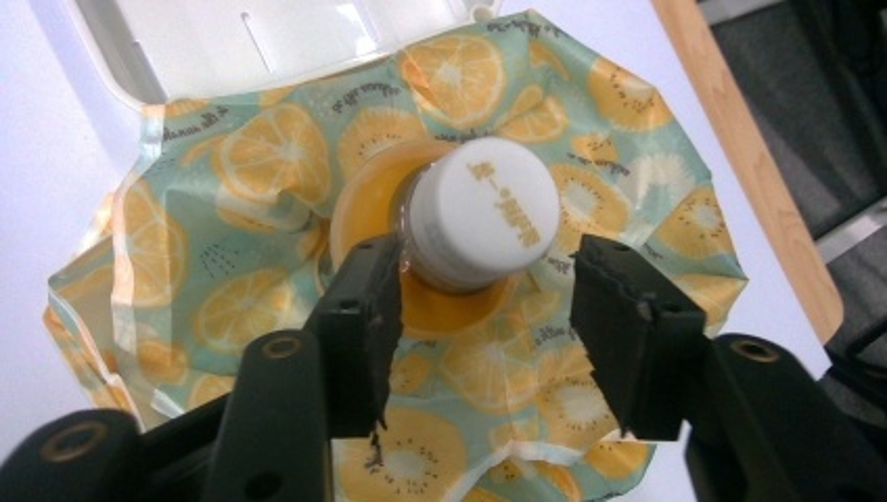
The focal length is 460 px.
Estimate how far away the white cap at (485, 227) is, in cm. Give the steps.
Actual size ≈ 2.8 cm
Edges: (448, 154), (509, 275)
Apparent size = sqrt((509 - 448)^2 + (275 - 154)^2) = 136 px
Depth = focal length * actual size / apparent size = 460 * 2.8 / 136 = 9.5 cm
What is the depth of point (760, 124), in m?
1.184
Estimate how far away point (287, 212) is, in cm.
17.0
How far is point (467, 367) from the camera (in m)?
0.182
